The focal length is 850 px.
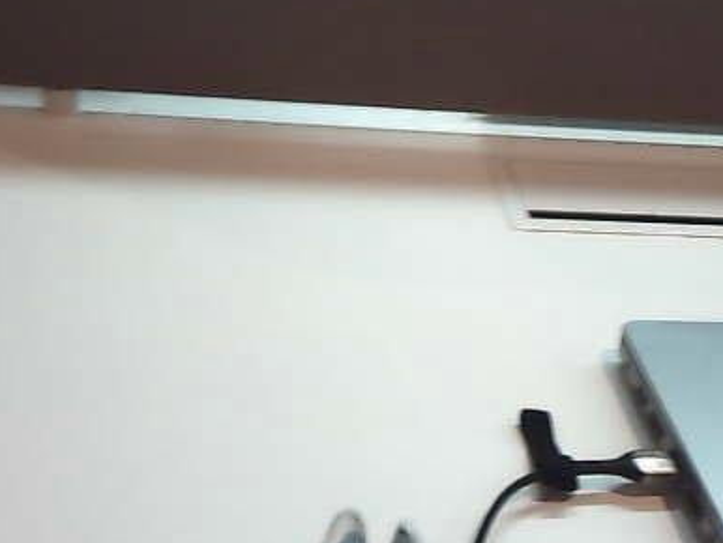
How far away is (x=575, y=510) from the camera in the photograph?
31.9 cm

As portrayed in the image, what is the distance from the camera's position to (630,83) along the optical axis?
0.610 metres

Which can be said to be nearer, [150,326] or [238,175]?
[150,326]

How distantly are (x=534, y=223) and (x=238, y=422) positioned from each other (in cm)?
24.4

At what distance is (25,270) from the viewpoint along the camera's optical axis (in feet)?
1.485

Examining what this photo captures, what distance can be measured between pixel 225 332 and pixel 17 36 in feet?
1.011

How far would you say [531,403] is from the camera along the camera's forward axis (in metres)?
0.372

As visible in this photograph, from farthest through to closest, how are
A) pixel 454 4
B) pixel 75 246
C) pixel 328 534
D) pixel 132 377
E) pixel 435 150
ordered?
pixel 435 150 → pixel 454 4 → pixel 75 246 → pixel 132 377 → pixel 328 534

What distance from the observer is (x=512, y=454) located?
344 mm

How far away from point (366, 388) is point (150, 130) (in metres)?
0.323

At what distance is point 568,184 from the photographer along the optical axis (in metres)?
0.575

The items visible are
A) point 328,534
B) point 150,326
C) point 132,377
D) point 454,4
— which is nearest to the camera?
point 328,534

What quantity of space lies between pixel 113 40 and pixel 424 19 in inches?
8.33

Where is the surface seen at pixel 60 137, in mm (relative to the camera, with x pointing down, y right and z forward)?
(-92, -203, 603)

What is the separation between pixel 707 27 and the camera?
584mm

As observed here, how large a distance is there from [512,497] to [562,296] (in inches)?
6.01

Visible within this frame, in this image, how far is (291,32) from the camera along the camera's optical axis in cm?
58.9

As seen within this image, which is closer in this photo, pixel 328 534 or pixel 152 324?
pixel 328 534

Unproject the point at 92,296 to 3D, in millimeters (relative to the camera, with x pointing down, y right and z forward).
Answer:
(12, -129, 434)

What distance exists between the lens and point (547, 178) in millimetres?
583

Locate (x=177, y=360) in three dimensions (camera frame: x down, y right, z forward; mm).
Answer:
(39, -81, 392)

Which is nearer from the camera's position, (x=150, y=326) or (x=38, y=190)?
(x=150, y=326)
